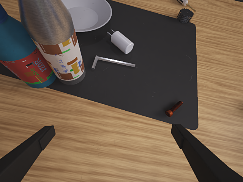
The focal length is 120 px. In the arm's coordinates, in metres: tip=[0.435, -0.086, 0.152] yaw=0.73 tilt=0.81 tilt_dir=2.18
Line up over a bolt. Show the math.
Bolt: pixel (173, 108)
Where the gripper would land if lowered straight down: (109, 137)
Offset right in the picture ≈ 0.109 m
Offset up in the picture ≈ 0.047 m
Picture right, in the arm's axes = (cos(yaw), sin(yaw)) = (cos(0.73), sin(0.73)) = (0.745, 0.667)
Picture up, in the arm's axes = (-sin(yaw), cos(yaw)) = (-0.667, 0.745)
Move = offset right * picture right + offset up * picture up = 0.109 * (0.745, 0.667) + 0.047 * (-0.667, 0.745) = (0.050, 0.108) m
Target = tip + move = (0.435, -0.086) + (0.050, 0.108) = (0.485, 0.022) m
Length of the move = sqrt(0.050^2 + 0.108^2) = 0.119 m
Lined up before moving (within 0.02 m)? 0.119 >= 0.02, so no
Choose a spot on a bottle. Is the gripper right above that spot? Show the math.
Bottle: pixel (54, 37)
Where the gripper would land if lowered straight down: (109, 137)
Offset right in the picture ≈ -0.067 m
Offset up in the picture ≈ 0.093 m
Picture right, in the arm's axes = (cos(yaw), sin(yaw)) = (cos(0.73), sin(0.73)) = (0.745, 0.667)
Picture up, in the arm's axes = (-sin(yaw), cos(yaw)) = (-0.667, 0.745)
Move = offset right * picture right + offset up * picture up = -0.067 * (0.745, 0.667) + 0.093 * (-0.667, 0.745) = (-0.112, 0.025) m
Target = tip + move = (0.435, -0.086) + (-0.112, 0.025) = (0.323, -0.061) m
Length of the move = sqrt((-0.112)^2 + 0.025^2) = 0.115 m
Lined up (within 0.02 m)? 0.115 >= 0.02, so no
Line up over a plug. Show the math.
Plug: pixel (121, 41)
Where the gripper would land if lowered straight down: (109, 137)
Offset right in the picture ≈ 0.016 m
Offset up in the picture ≈ 0.184 m
Picture right, in the arm's axes = (cos(yaw), sin(yaw)) = (cos(0.73), sin(0.73)) = (0.745, 0.667)
Picture up, in the arm's axes = (-sin(yaw), cos(yaw)) = (-0.667, 0.745)
Move = offset right * picture right + offset up * picture up = 0.016 * (0.745, 0.667) + 0.184 * (-0.667, 0.745) = (-0.111, 0.148) m
Target = tip + move = (0.435, -0.086) + (-0.111, 0.148) = (0.324, 0.062) m
Length of the move = sqrt((-0.111)^2 + 0.148^2) = 0.185 m
Lined up before moving (within 0.02 m)? 0.185 >= 0.02, so no
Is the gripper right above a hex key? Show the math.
Hex key: pixel (110, 61)
Where the gripper would land if lowered straight down: (109, 137)
Offset right in the picture ≈ -0.005 m
Offset up in the picture ≈ 0.148 m
Picture right, in the arm's axes = (cos(yaw), sin(yaw)) = (cos(0.73), sin(0.73)) = (0.745, 0.667)
Picture up, in the arm's axes = (-sin(yaw), cos(yaw)) = (-0.667, 0.745)
Move = offset right * picture right + offset up * picture up = -0.005 * (0.745, 0.667) + 0.148 * (-0.667, 0.745) = (-0.102, 0.107) m
Target = tip + move = (0.435, -0.086) + (-0.102, 0.107) = (0.333, 0.021) m
Length of the move = sqrt((-0.102)^2 + 0.107^2) = 0.148 m
Lined up (within 0.02 m)? 0.148 >= 0.02, so no
